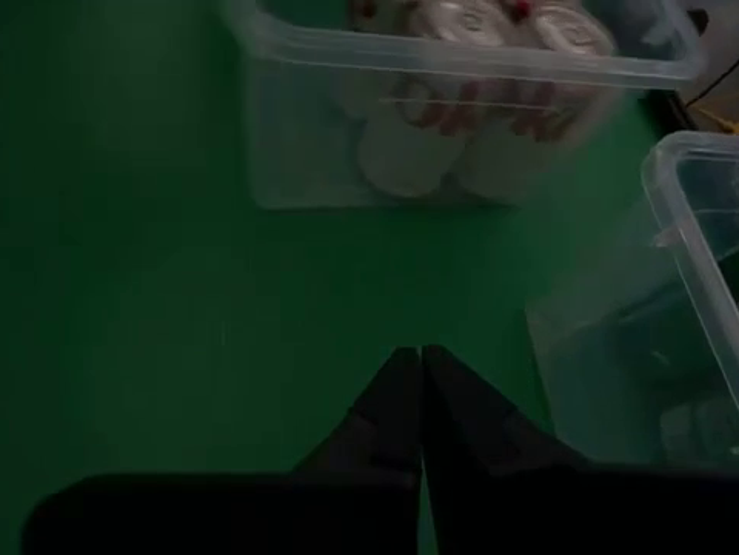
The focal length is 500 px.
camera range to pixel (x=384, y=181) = 0.330 m
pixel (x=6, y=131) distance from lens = 0.305 m
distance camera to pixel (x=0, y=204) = 0.284 m
